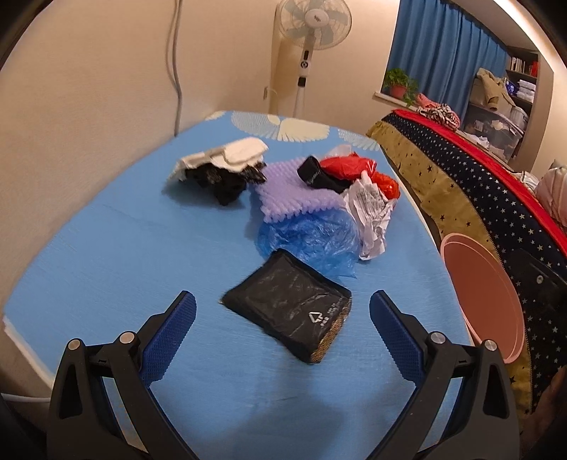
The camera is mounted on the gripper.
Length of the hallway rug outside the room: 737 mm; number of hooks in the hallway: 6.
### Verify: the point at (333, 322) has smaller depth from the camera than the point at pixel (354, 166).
Yes.

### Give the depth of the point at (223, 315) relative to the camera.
15 cm.

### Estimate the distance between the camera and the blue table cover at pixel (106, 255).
16 cm.

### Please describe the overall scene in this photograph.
A black two-fingered gripper reaches over a blue tabletop that holds a flat dark item and a pile of crumpled, colourful soft items. A reddish-brown tub and a black polka-dot fabric with red and gold areas are on the right. A standing fan, a blue curtain and a potted plant are visible in the background.

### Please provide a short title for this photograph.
Gripper Above a Cluttered Table

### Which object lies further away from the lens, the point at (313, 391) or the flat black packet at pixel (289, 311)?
The flat black packet at pixel (289, 311).

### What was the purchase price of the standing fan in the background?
The price of the fan cannot be determined from the photograph.

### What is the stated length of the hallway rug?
The stated length of the hallway rug is 737 mm.

